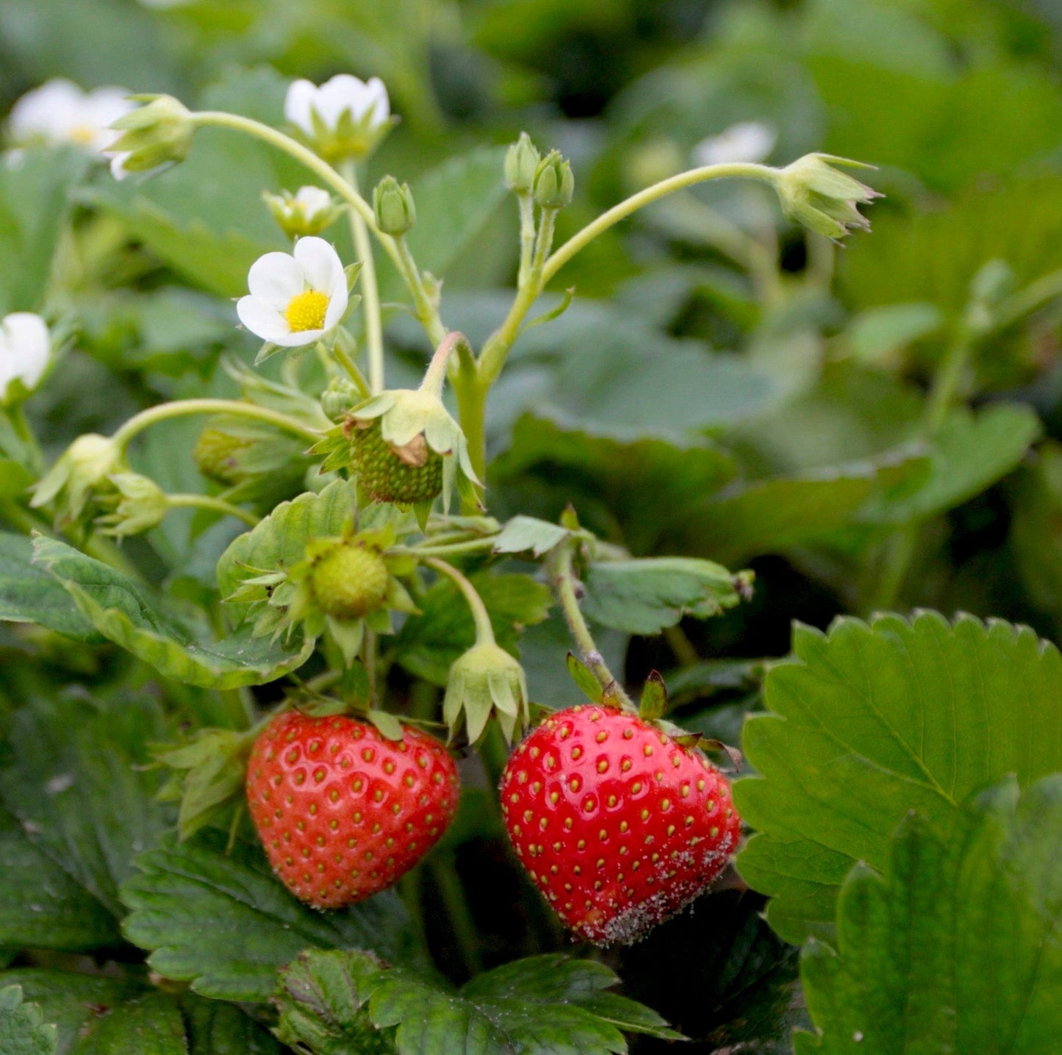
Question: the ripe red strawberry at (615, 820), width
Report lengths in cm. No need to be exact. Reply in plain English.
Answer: The estimated width of the ripe red strawberry at (615, 820) is 3 centimetres.

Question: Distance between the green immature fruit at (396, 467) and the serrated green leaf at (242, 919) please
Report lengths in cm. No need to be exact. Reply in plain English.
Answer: As the crow flies, the green immature fruit at (396, 467) to the serrated green leaf at (242, 919) is 7 centimetres.

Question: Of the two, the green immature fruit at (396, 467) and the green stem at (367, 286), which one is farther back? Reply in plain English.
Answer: Between the green immature fruit at (396, 467) and the green stem at (367, 286), the greater distance from the camera belongs to the green stem.

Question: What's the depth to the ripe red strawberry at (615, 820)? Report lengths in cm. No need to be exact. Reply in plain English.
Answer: The ripe red strawberry at (615, 820) has a depth from the camera of 23 centimetres.

